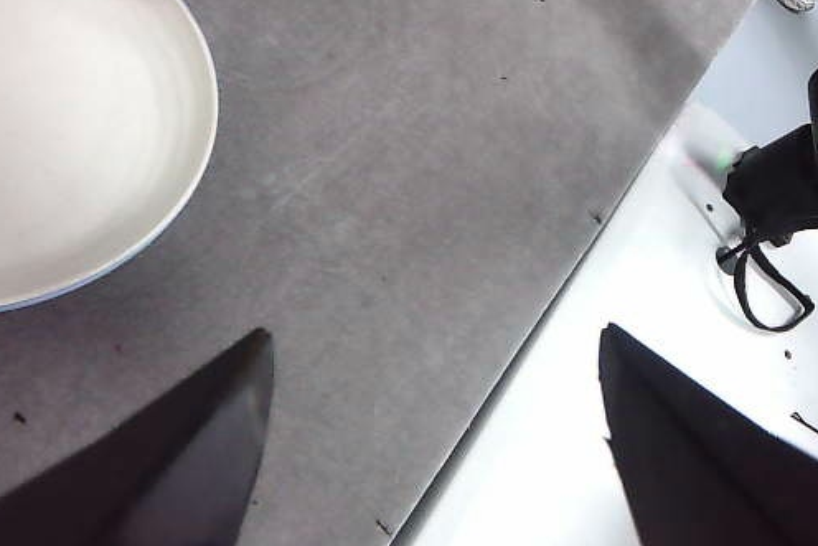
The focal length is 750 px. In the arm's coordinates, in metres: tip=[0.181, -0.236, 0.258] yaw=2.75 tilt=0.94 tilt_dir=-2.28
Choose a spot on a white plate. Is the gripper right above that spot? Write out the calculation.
White plate: pixel (33, 101)
Where the gripper would land: (220, 501)
Offset right in the image ≈ -0.106 m
Offset up in the image ≈ 0.157 m
Image right, in the arm's axes = (cos(yaw), sin(yaw)) = (cos(2.75), sin(2.75)) = (-0.924, 0.382)
Image up, in the arm's axes = (-sin(yaw), cos(yaw)) = (-0.382, -0.924)
Move = offset right · image right + offset up · image up = -0.106 · (-0.924, 0.382) + 0.157 · (-0.382, -0.924) = (0.038, -0.186) m
Goal = tip + move = (0.181, -0.236) + (0.038, -0.186) = (0.219, -0.422) m
Length of the move = √(0.038² + (-0.186)²) = 0.190 m
Lined up (within 0.02 m)? 0.190 ≥ 0.02, so no
